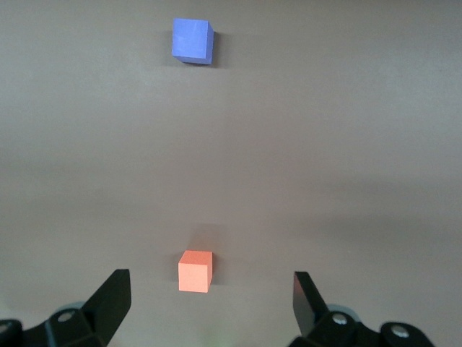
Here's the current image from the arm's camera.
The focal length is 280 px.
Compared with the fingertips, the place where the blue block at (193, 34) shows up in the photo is higher.
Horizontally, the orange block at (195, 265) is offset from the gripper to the left.
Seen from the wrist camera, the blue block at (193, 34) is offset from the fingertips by 5.3 cm to the left.
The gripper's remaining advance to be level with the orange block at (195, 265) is 38.7 cm.
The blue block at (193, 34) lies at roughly 47.2 cm from the camera.
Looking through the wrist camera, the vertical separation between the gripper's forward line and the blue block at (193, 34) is 26.0 cm up.
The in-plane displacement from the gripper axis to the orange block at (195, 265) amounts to 6.2 cm to the left and 17.1 cm down.
